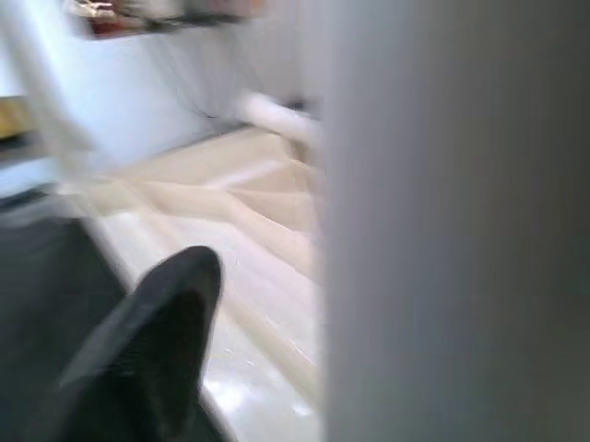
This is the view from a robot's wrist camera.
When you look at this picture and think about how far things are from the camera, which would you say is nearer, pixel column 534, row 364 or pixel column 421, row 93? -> pixel column 534, row 364
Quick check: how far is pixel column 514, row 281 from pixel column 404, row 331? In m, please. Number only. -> 0.02
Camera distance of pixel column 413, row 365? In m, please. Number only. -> 0.06
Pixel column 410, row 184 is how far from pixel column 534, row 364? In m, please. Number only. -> 0.04
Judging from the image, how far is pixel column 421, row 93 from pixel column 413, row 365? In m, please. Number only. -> 0.05
